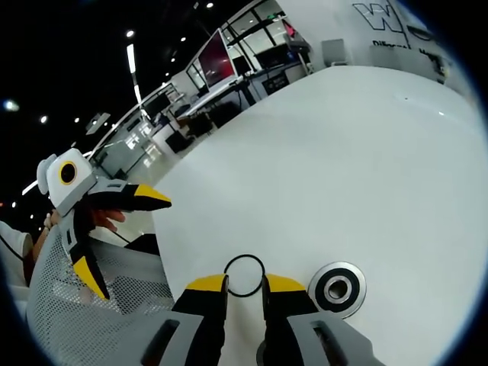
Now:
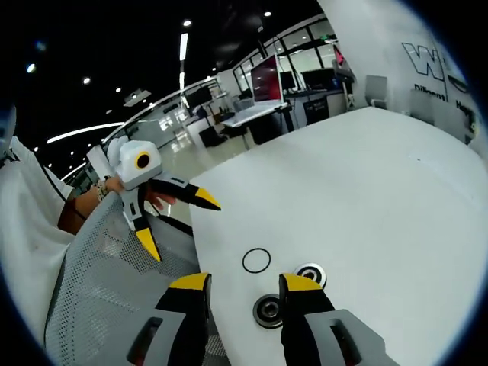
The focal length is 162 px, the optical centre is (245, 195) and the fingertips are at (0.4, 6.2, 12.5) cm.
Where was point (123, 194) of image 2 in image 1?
[60, 223]
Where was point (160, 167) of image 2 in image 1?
[93, 176]
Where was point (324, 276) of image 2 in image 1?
[363, 283]
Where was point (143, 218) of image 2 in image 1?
[81, 245]
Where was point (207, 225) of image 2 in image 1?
[174, 235]
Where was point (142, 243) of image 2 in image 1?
[81, 278]
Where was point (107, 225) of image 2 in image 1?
[56, 267]
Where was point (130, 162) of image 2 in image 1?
[53, 179]
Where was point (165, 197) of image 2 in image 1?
[112, 215]
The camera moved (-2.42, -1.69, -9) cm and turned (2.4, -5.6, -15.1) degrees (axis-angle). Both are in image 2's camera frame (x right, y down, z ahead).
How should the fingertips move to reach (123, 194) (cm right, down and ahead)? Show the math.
Match in image 1: (60, 223)
Lens distortion: too large to triangulate
Depth ≈ 20.3 cm
Right of the camera ≈ -19.5 cm
Down from the camera ≈ -0.3 cm
Offset = (right, down, depth) − fingertips = (-19.5, -0.3, 20.3) − (0.4, 6.2, 12.5) = (-19.9, -6.5, 7.8) cm
Is that point where the fingertips would close? no
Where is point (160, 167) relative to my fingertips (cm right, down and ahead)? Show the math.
Match in image 1: (93, 176)
Lens distortion: too large to triangulate
Depth ≈ 24.0 cm
Right of the camera ≈ -14.2 cm
Down from the camera ≈ -4.7 cm
Offset = (right, down, depth) − fingertips = (-14.2, -4.7, 24.0) − (0.4, 6.2, 12.5) = (-14.6, -10.9, 11.5) cm
Is that point where the fingertips would close? no
